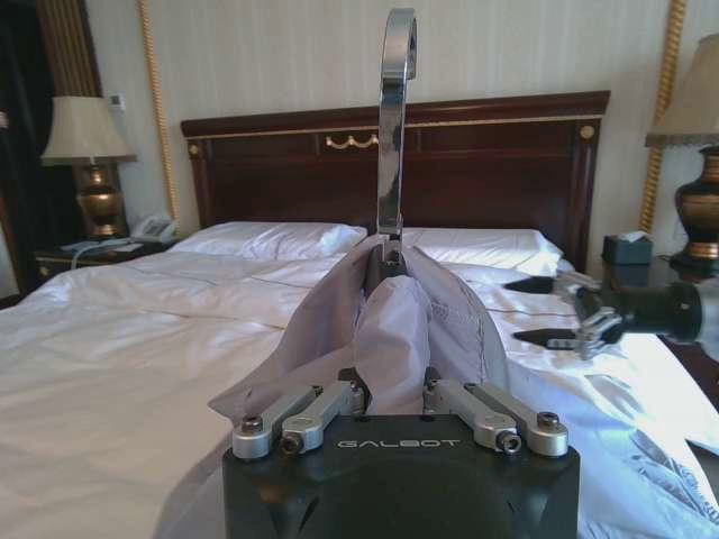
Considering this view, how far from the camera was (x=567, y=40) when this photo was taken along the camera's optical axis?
1.668 metres

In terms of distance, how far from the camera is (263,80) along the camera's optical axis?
6.977 ft

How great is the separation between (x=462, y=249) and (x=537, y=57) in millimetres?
845

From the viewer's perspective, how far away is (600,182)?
5.760 feet

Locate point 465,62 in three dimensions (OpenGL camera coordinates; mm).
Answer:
(426, 875, -1807)

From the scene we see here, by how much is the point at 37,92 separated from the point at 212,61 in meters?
1.615

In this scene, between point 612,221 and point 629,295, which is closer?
point 629,295

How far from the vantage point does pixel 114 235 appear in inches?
95.76

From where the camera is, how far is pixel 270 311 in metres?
1.153

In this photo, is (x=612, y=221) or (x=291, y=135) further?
(x=291, y=135)

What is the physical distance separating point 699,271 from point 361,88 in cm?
149.1

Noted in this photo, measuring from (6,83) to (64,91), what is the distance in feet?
2.360

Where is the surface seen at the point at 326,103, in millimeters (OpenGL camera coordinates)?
(-165, 798, -2054)

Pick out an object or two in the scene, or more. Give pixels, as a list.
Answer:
- silver hook [392,125]
- bunched jacket [392,314]

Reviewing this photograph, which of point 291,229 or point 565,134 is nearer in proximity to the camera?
point 565,134

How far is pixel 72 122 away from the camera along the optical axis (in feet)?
7.152

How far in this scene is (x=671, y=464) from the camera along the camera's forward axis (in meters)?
0.599

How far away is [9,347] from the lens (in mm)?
1072
